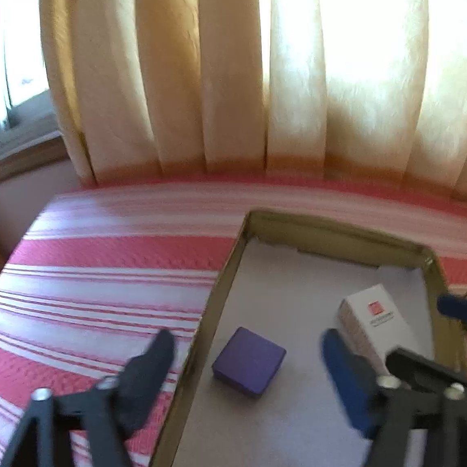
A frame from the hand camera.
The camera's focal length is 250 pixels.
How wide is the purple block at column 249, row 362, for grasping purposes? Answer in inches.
Probably around 1.5 inches.
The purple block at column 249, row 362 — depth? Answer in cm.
Somewhere near 15.8 centimetres.
